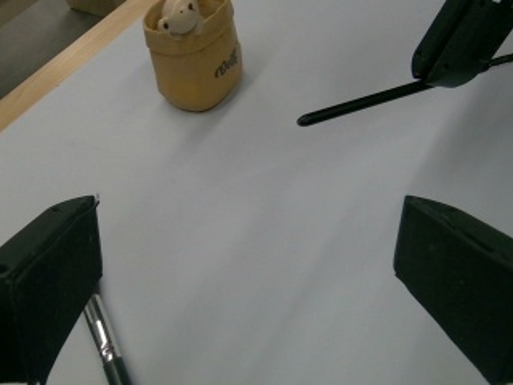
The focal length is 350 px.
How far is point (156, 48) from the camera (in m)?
0.282
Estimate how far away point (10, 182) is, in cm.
33.0
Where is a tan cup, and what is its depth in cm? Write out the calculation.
Pixel: (196, 60)
Opposite edges: (152, 60), (239, 45)
Span in the image = √((239 - 152)² + (60 - 45)²) = 88 px
Actual span ≈ 7.7 cm
Depth = focal length · actual span / span in the image = 350 · 7.7 / 88 = 30.6 cm
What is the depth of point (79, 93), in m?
0.385
